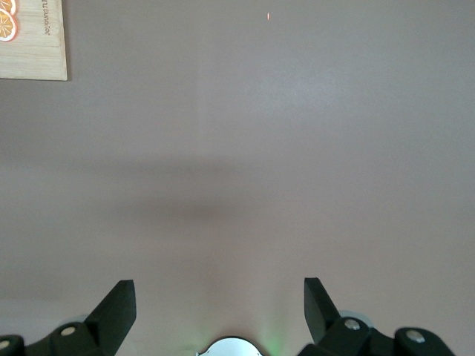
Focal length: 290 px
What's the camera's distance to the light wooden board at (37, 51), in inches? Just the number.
22.9
